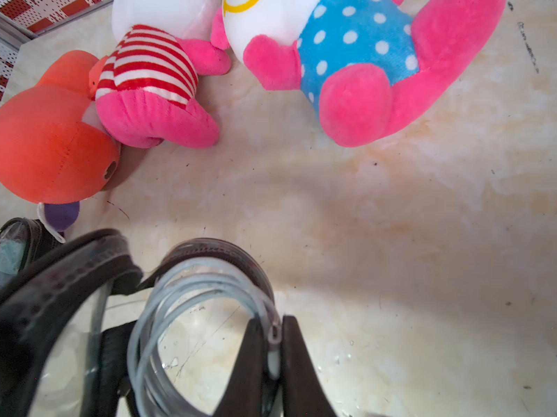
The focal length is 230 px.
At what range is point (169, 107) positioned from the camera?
0.198 meters

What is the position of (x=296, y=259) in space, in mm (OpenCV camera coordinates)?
(15, 38, 190)

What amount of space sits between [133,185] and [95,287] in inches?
9.14

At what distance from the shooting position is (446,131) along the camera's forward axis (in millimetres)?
177

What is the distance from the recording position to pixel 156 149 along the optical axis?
26.8 centimetres

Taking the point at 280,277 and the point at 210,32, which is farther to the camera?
the point at 210,32

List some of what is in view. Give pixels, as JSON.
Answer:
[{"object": "coiled white cable", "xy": [187, 307]}]

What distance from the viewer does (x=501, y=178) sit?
160 millimetres

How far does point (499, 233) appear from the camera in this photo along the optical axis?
0.506ft

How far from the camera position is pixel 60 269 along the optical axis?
64 mm

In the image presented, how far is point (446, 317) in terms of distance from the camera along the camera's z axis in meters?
0.153

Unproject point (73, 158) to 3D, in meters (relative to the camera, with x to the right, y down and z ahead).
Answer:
(-0.186, -0.042, 0.204)

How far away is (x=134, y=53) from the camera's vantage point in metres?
0.192

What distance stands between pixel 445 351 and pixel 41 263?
0.201 m

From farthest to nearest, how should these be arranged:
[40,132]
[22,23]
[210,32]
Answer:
[22,23], [210,32], [40,132]

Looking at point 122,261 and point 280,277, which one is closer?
point 122,261

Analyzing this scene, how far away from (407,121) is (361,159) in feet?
0.136

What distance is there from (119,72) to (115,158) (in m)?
0.092
